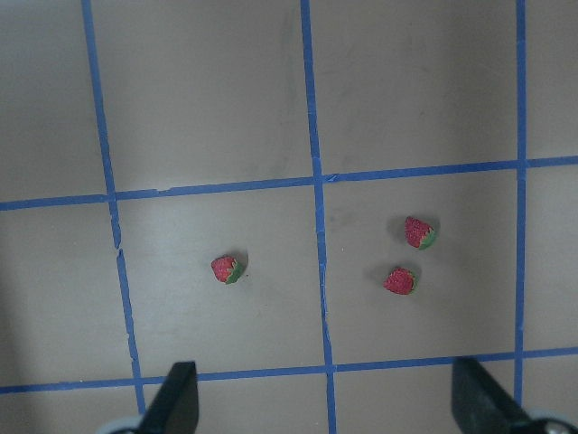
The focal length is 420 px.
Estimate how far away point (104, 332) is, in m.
0.521
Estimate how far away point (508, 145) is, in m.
0.481
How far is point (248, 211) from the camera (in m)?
0.497
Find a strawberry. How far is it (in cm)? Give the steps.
Pixel: (420, 234)
Endpoints: (405, 228), (433, 240)
Span in pixels = √((433 - 405)² + (240 - 228)²) = 30 px
True span ≈ 3.3 cm
Depth = focal length · true span / span in pixels = 420 · 3.3 / 30 = 46.2 cm
